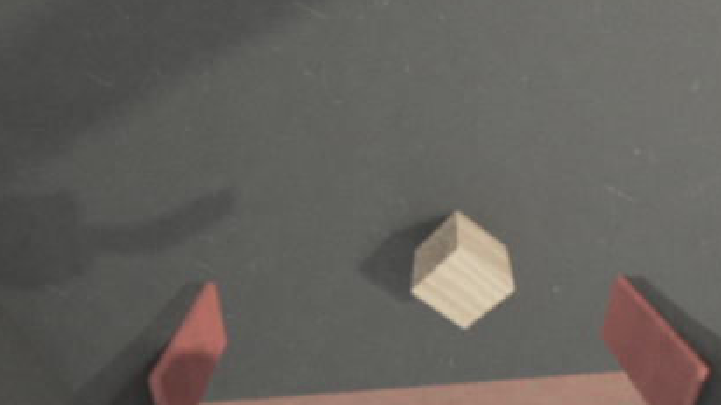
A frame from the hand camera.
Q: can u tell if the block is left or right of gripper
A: right
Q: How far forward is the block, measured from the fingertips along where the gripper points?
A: 153 millimetres
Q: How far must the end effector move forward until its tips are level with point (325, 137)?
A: 215 millimetres
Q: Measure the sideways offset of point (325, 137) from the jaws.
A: left: 45 millimetres
